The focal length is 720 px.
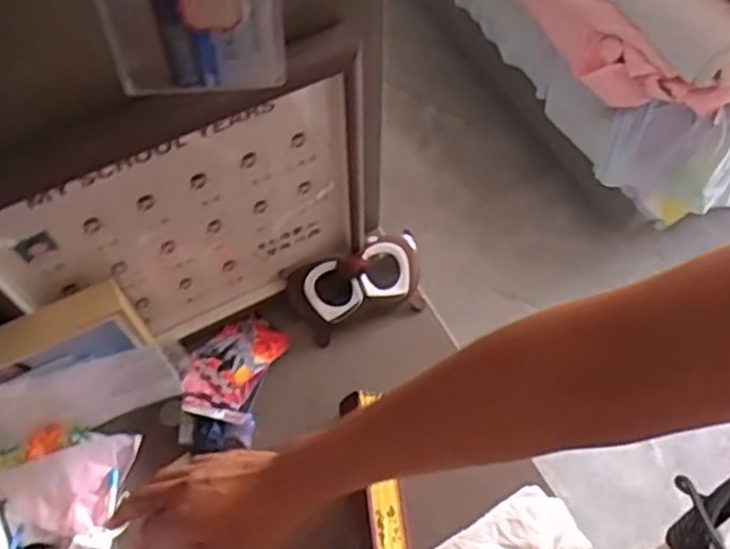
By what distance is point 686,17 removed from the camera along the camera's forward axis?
1059 millimetres

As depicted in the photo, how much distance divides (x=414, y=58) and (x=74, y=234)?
3.816ft

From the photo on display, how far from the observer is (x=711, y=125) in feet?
3.51

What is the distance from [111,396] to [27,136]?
0.26 metres

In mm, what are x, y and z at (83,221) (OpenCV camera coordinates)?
(-195, -36, 501)

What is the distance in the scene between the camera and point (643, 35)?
106.4 centimetres

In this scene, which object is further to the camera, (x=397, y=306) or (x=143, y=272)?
(x=397, y=306)

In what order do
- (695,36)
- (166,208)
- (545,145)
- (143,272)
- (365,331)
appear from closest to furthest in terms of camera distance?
(166,208), (143,272), (365,331), (695,36), (545,145)

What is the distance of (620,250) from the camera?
4.579ft

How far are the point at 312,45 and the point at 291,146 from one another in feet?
0.29

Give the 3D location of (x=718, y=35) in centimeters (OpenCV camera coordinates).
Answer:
(49.9, -33.7, 102.2)

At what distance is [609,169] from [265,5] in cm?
94.4

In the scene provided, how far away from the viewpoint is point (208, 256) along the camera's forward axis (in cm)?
61.1

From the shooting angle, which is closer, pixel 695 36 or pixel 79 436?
pixel 79 436

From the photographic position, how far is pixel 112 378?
1.961ft

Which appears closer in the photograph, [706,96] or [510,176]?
[706,96]

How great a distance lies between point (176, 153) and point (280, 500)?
0.24 m

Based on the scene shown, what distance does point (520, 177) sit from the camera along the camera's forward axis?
1495mm

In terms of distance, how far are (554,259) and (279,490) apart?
1.05 meters

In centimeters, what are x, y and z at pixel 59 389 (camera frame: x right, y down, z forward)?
(-24.8, 9.3, 58.7)

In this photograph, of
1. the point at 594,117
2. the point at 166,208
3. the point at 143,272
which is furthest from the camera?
the point at 594,117

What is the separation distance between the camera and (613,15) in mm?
1077

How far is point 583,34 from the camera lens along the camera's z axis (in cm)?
111.8
